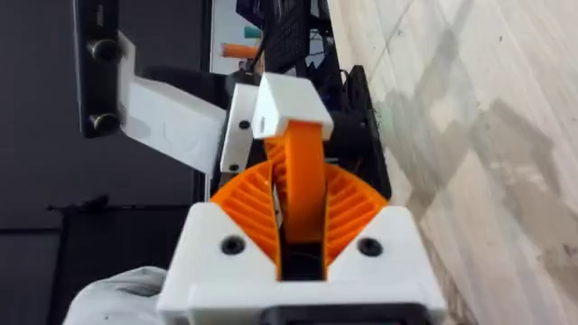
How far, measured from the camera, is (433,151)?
320 millimetres

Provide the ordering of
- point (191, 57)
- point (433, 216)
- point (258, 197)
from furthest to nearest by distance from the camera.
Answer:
point (191, 57) → point (433, 216) → point (258, 197)

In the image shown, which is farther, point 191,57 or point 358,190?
point 191,57

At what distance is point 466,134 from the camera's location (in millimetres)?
278

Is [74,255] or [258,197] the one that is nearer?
[258,197]

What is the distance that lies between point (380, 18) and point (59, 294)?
4.156 ft

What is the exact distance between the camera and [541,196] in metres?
0.214

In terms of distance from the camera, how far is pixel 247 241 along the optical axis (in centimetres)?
14.2

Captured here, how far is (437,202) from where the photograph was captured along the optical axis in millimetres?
311

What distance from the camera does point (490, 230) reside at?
9.92 inches

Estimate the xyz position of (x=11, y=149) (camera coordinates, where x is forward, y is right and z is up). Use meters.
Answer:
(1.309, -1.118, 0.033)

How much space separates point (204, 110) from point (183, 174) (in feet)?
4.400

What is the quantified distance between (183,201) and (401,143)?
51.00 inches

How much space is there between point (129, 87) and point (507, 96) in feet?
0.940

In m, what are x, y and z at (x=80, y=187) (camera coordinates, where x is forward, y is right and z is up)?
(1.349, -0.867, -0.121)

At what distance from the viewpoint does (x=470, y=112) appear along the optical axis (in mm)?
274

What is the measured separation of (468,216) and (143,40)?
1.952 m

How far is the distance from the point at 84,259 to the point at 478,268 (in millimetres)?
1275

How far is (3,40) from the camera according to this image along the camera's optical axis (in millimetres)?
1430

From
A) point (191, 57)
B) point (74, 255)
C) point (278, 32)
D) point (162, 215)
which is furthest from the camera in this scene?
point (191, 57)

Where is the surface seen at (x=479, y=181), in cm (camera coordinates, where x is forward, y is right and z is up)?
(26.3, 14.9, -1.9)

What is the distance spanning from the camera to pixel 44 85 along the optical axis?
1434mm

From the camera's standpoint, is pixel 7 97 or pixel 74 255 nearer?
pixel 74 255
